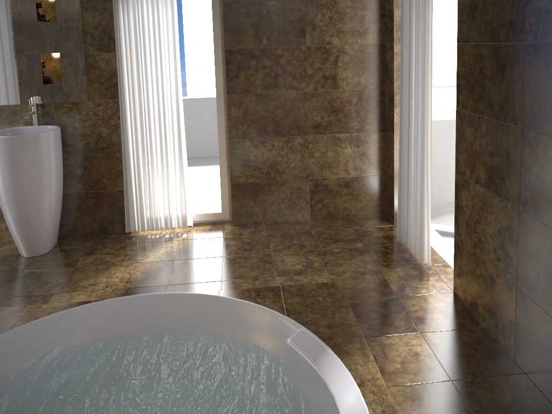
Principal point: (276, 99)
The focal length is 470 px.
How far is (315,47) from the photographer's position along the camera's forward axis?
12.0 ft

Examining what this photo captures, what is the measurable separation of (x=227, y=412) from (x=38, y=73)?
8.92 ft

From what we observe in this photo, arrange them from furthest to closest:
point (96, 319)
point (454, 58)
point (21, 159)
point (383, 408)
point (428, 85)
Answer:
1. point (454, 58)
2. point (21, 159)
3. point (428, 85)
4. point (96, 319)
5. point (383, 408)

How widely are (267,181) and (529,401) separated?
2240 millimetres

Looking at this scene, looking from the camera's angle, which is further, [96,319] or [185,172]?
[185,172]

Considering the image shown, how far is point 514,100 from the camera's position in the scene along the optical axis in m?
2.02

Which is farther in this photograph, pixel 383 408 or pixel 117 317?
pixel 117 317

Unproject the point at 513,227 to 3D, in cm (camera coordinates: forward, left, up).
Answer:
(207, -105, -57)

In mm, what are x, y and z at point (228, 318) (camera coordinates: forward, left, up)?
(2270, 230, -1065)

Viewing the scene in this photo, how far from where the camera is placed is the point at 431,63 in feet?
11.4

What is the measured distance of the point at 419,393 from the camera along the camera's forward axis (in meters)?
1.93

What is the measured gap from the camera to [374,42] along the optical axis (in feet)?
12.1

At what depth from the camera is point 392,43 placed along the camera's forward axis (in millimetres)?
3543

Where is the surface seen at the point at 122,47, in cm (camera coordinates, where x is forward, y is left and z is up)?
(351, 116, 40)

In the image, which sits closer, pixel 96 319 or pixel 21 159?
pixel 96 319

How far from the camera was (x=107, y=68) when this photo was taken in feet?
11.6

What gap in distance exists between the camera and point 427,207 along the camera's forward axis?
2920 mm

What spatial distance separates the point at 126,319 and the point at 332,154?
200 cm

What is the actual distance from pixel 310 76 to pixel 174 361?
223 centimetres

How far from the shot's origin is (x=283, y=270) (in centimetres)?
300

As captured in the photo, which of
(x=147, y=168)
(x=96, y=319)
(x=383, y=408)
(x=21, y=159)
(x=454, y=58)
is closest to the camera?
(x=383, y=408)

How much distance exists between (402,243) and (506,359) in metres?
1.20

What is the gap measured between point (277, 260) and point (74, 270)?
1.35 meters
